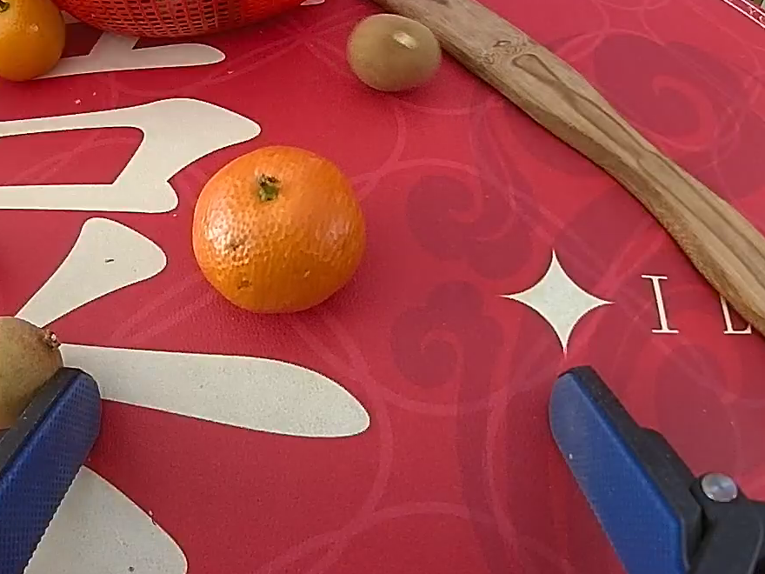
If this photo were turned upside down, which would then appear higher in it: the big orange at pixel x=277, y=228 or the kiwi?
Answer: the big orange
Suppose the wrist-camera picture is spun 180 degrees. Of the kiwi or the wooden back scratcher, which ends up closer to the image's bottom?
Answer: the kiwi
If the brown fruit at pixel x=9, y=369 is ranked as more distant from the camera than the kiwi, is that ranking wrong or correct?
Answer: wrong
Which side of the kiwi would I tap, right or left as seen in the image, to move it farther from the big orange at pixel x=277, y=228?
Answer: left
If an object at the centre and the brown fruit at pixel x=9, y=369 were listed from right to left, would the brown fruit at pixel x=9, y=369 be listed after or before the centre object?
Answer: after
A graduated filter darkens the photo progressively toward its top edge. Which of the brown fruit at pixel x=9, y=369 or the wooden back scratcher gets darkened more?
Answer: the wooden back scratcher
